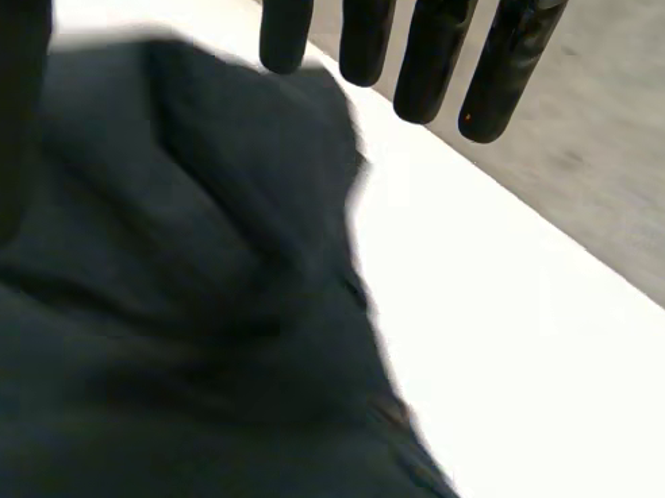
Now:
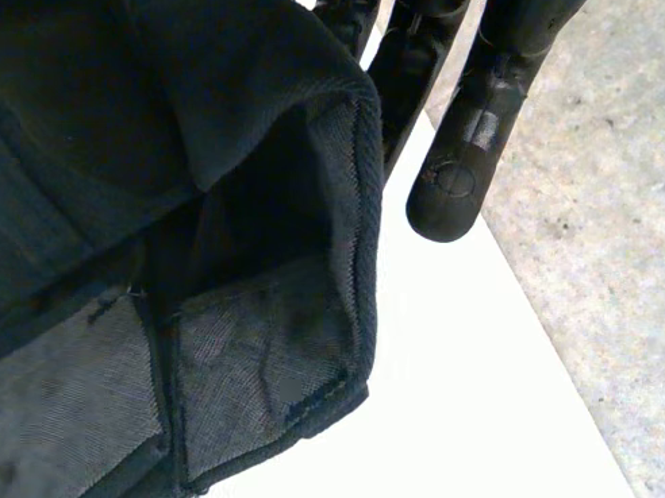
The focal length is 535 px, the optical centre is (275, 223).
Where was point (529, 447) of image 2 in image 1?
[635, 365]
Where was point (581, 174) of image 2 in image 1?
[566, 106]
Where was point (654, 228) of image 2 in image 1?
[653, 125]
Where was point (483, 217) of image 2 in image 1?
[496, 180]
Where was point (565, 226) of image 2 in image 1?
[573, 156]
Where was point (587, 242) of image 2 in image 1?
[599, 162]
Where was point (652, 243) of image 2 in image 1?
[657, 139]
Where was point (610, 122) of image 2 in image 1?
[569, 52]
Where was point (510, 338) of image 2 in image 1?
[570, 274]
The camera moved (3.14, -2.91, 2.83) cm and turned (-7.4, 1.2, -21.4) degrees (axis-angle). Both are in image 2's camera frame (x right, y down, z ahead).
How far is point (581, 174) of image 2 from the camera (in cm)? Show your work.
Match in image 1: (566, 106)
Lens distortion: small
With the camera's turn undone = (566, 106) rotated by (7.4, -1.2, 21.4) degrees = (594, 150)
Parallax in y = 150 - 174 = -24 px
Pixels from centre = 150 - 223 = -73 px
Depth = (focal length · move down - pixels from centre · move ahead) / parallax = (535 · (-2.91) - (-73) · 2.83) / (-24) = (-1556.85 - (-206.59)) / (-24) = -1350.26 / (-24) = 56.3 cm
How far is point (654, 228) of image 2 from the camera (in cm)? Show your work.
Match in image 1: (653, 125)
Lens distortion: small
With the camera's turn undone = (653, 125) rotated by (7.4, -1.2, 21.4) degrees = (664, 200)
Parallax in y = 200 - 228 = -28 px
Pixels from centre = 200 - 223 = -23 px
Depth = (focal length · move down - pixels from centre · move ahead) / parallax = (535 · (-2.91) - (-23) · 2.83) / (-28) = (-1556.85 - (-65.09)) / (-28) = -1491.76 / (-28) = 53.3 cm
